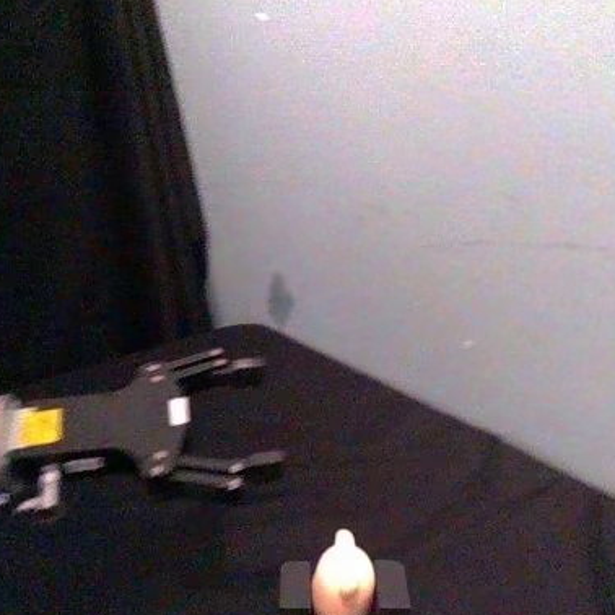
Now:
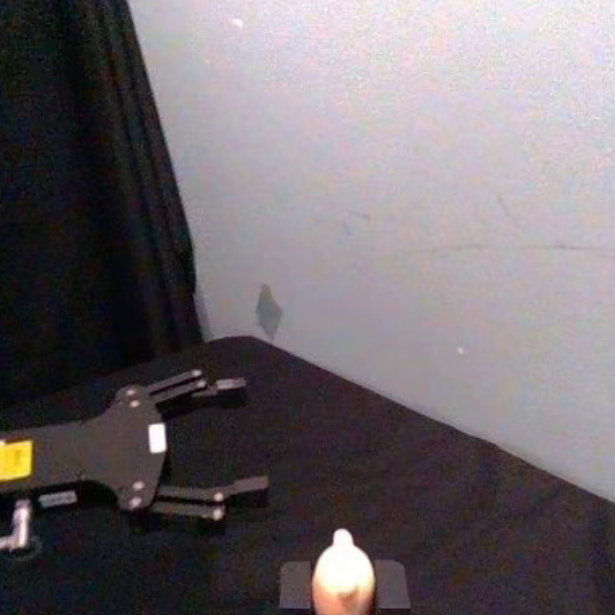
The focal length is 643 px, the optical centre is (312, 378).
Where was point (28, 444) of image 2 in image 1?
[57, 413]
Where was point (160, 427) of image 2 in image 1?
[180, 401]
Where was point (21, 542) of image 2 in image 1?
[47, 504]
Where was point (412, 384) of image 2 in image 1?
[418, 376]
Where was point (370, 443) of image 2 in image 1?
[375, 430]
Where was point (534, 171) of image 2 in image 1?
[544, 172]
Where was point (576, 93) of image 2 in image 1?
[587, 99]
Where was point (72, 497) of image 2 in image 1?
[97, 463]
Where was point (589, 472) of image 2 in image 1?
[586, 464]
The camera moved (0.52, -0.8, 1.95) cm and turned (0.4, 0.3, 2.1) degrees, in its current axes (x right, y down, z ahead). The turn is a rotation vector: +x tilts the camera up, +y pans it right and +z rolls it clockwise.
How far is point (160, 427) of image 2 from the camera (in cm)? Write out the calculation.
Match in image 1: (180, 401)
Lens distortion: small
Without the rotation = (180, 401) rotated by (-0.4, -0.3, -2.1) degrees = (177, 410)
Parallax in x = 177 - 160 = 17 px
Pixels from centre = 177 - 312 = -135 px
Depth = (focal length · move right - pixels from centre · move ahead) / parallax = (643 · 0.52 - (-135) · 1.95) / 17 = (334.36 - (-263.25)) / 17 = 597.61 / 17 = 35.2 cm
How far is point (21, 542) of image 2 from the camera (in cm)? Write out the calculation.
Match in image 1: (47, 504)
Lens distortion: small
Without the rotation = (47, 504) rotated by (-0.4, -0.3, -2.1) degrees = (48, 519)
Parallax in x = 48 - 21 = 27 px
Pixels from centre = 48 - 312 = -264 px
Depth = (focal length · move right - pixels from centre · move ahead) / parallax = (643 · 0.52 - (-264) · 1.95) / 27 = (334.36 - (-514.8)) / 27 = 849.16 / 27 = 31.5 cm
